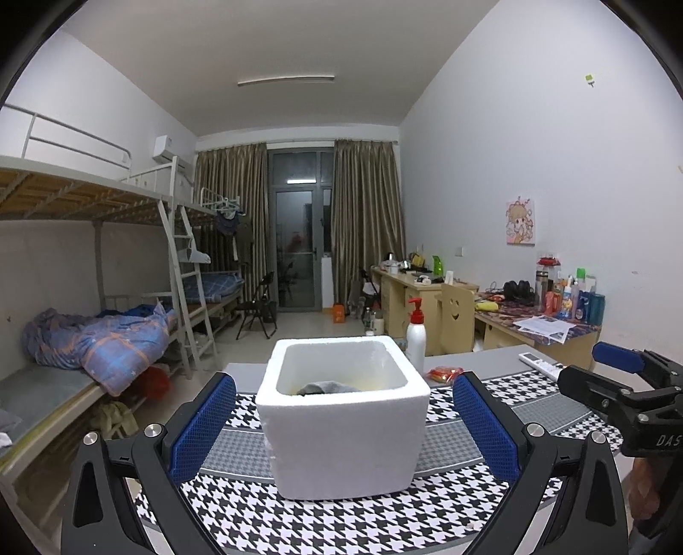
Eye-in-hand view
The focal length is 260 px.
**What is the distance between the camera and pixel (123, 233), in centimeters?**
roughly 202.1 cm

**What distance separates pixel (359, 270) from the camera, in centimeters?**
roughly 353.9 cm

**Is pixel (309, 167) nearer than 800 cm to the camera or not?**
yes

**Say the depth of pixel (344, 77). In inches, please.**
roughly 91.9 in

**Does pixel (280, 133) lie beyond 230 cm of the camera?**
yes

